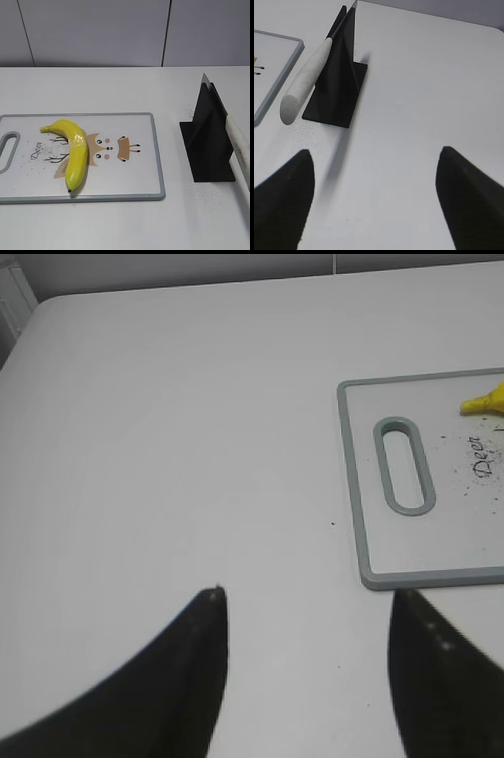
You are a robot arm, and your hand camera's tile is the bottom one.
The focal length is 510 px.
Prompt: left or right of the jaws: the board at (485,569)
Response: Right, that's it.

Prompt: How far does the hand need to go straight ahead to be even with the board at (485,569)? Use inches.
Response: Still 9.0 inches.

